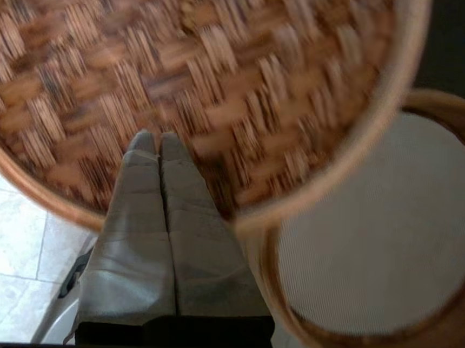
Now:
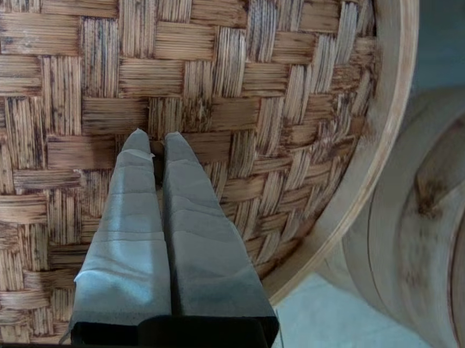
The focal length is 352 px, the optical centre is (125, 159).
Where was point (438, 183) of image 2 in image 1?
out of view
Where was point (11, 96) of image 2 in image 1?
out of view
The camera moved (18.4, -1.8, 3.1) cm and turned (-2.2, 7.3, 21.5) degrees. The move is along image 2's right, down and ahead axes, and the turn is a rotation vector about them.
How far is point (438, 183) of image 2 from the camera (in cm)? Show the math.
Match in image 1: out of view, so can't triangulate
Estimated depth: about 25.6 cm
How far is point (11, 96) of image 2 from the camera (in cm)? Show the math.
Match in image 1: out of view, so can't triangulate
Estimated depth: about 13.4 cm
